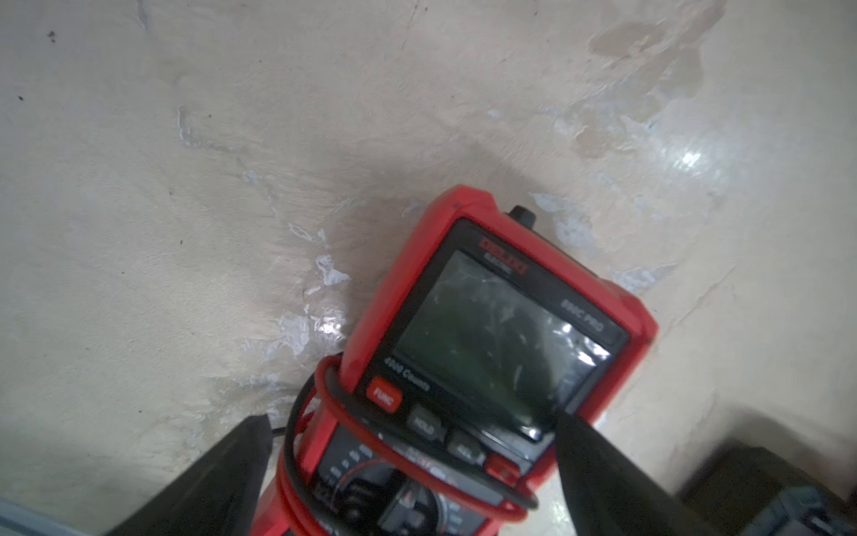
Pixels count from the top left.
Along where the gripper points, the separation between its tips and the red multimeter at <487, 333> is 10 millimeters.
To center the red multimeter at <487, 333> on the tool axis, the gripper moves 21 millimeters to the right and 28 millimeters up.
